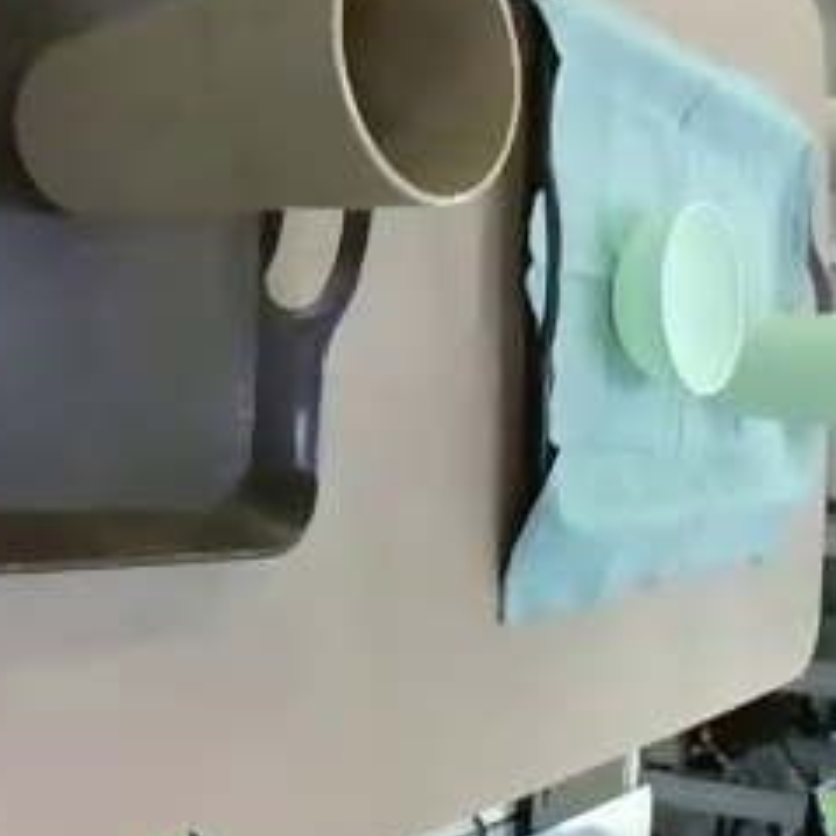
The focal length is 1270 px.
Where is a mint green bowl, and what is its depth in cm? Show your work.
Position in the image: (676, 285)
Opposite edges: (678, 208), (678, 386)
Size in pixels = 386 − 208 = 178 px
Actual size ≈ 11.0 cm
Depth = focal length × actual size ÷ size in pixels = 1270 × 11.0 ÷ 178 = 78.5 cm
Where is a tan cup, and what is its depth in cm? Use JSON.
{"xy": [341, 75], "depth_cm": 33.4}
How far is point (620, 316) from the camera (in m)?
0.755
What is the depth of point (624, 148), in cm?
78.2
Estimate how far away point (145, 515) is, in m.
0.517
